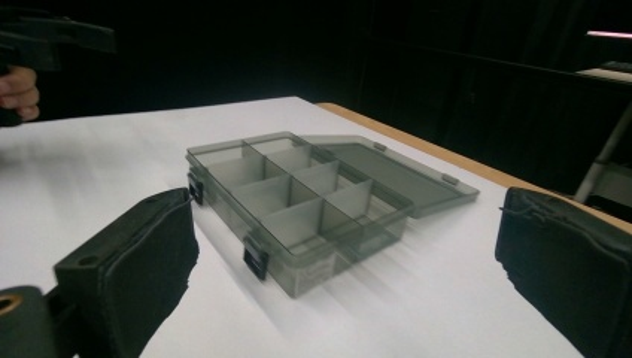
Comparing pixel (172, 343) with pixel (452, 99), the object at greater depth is pixel (452, 99).
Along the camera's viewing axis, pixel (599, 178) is 4.4 ft out.
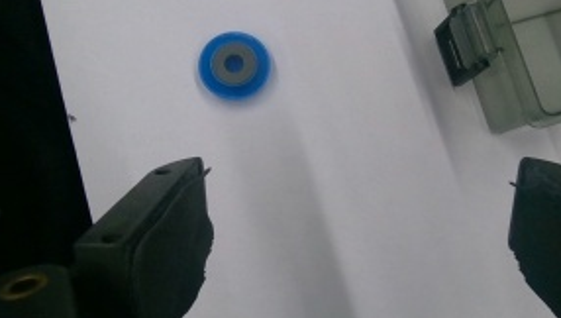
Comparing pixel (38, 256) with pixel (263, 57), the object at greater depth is pixel (38, 256).
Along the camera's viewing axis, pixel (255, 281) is 0.6 ft out.
